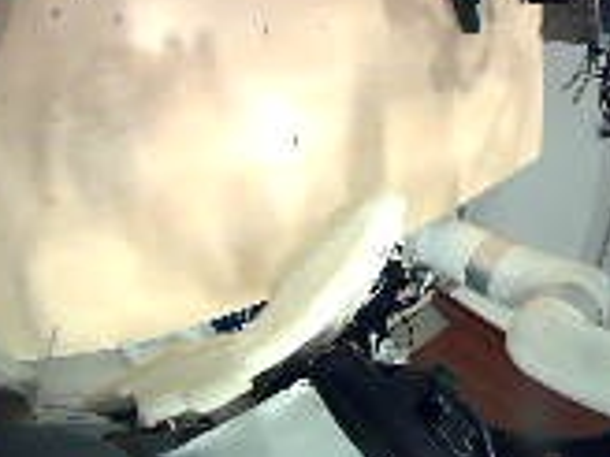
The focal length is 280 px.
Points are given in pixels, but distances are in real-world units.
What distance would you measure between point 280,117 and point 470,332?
170.1 centimetres

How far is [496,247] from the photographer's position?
0.362 metres

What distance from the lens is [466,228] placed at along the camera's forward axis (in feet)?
1.377

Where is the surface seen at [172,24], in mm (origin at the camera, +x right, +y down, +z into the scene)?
(-126, -162, 194)

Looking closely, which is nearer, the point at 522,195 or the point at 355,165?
the point at 355,165

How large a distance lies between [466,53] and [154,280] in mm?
503

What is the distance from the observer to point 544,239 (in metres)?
1.007

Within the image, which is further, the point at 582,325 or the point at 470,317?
the point at 470,317

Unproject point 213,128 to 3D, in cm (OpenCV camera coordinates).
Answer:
(-8.7, -8.7, 25.0)

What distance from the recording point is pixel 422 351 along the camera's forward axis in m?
1.520

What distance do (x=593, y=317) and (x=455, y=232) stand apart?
0.252 meters

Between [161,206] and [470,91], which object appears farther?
[470,91]

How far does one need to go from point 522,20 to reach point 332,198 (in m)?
0.512

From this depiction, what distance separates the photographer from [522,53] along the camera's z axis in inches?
14.25

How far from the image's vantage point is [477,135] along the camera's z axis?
38.9 cm

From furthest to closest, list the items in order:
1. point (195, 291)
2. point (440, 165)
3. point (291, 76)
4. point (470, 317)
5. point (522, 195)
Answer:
point (470, 317) → point (522, 195) → point (440, 165) → point (195, 291) → point (291, 76)

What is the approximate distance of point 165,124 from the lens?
23.4 cm

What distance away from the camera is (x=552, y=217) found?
92.7cm

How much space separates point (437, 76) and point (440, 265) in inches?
11.84

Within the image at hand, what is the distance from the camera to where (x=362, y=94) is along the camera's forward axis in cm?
28.5

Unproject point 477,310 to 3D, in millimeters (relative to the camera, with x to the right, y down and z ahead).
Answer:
(947, 540, 1479)

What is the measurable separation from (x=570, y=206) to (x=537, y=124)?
2.119 ft

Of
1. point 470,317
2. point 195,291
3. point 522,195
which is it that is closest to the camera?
point 195,291
